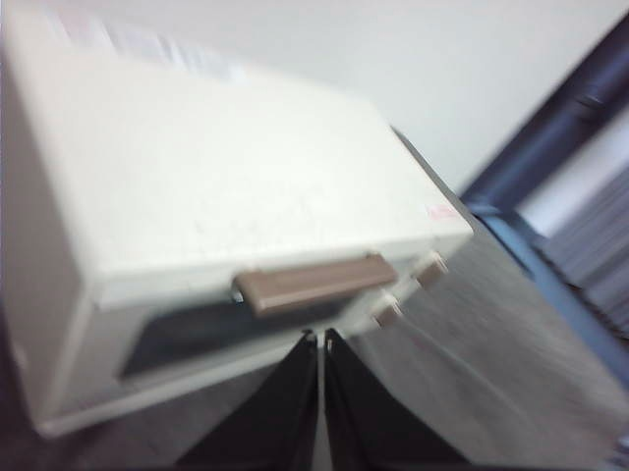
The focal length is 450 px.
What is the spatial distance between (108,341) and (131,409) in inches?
5.78

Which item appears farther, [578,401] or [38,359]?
[578,401]

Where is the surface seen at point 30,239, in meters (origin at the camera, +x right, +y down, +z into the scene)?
(-0.167, 0.002, 0.258)

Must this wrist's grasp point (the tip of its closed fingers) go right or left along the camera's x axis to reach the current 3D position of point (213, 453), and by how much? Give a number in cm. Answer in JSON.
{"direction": "left", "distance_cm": 1.7}

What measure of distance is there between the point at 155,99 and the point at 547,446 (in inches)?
25.40

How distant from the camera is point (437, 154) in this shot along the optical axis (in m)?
1.414

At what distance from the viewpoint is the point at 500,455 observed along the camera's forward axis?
1.811ft

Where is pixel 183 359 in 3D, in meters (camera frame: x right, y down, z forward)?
(-0.101, 0.090, 0.326)

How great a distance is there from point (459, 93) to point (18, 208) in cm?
113.3

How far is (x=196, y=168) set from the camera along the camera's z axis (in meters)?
0.279

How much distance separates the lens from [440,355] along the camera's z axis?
62.5cm

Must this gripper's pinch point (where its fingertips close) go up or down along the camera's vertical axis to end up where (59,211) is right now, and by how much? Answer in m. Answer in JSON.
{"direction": "up", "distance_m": 0.042}

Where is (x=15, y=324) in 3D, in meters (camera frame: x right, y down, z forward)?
(-0.213, 0.061, 0.311)

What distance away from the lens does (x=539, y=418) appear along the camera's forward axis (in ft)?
2.114

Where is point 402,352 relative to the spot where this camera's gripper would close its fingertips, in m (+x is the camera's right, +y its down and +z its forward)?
(0.105, 0.124, 0.464)

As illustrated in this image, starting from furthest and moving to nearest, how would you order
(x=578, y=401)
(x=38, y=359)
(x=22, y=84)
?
(x=578, y=401) → (x=38, y=359) → (x=22, y=84)

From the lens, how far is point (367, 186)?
0.385 m

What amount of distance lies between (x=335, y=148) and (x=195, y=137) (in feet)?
0.465

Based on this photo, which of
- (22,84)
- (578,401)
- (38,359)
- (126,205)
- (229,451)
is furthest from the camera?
(578,401)

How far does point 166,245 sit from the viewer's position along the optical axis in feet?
0.744

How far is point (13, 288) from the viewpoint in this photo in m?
0.304

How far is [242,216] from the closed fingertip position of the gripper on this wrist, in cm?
16.2

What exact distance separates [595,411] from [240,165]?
2.456 feet

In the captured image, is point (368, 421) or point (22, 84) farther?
point (22, 84)

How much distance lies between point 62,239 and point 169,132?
10.3cm

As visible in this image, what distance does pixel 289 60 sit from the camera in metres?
0.808

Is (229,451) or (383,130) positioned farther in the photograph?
(383,130)
